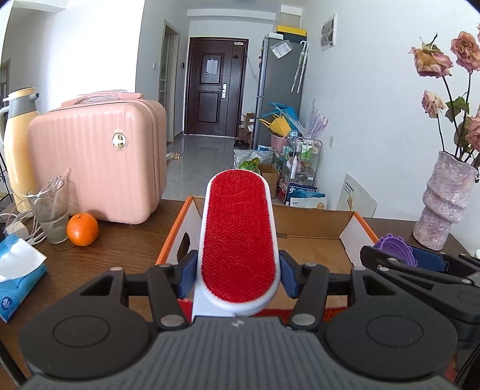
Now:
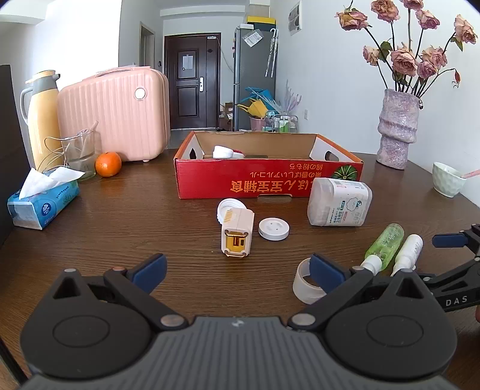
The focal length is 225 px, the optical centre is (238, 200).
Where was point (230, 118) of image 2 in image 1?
[250, 129]
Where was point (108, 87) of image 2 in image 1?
[80, 126]
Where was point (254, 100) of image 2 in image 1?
[277, 116]
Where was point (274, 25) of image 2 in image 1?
[305, 38]
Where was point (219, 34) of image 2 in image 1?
[246, 40]
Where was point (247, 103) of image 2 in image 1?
[270, 119]
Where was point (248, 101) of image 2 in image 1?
[270, 117]
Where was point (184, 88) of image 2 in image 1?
[205, 93]
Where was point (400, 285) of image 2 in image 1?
on the gripper
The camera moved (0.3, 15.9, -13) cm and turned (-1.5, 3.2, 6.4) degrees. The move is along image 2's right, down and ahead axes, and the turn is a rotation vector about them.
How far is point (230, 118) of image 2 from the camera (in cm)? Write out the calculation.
In image 1: (250, 129)
Lens distortion: small
Without the rotation = (250, 129) rotated by (1.5, -3.2, -6.4) degrees = (229, 122)
Disparity in y = 122 - 118 = 4 px, too small to triangulate
Estimated depth ≈ 359.3 cm
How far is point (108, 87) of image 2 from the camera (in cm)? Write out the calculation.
In image 1: (80, 126)
Lens distortion: too large to triangulate
Estimated depth ≈ 41.1 cm
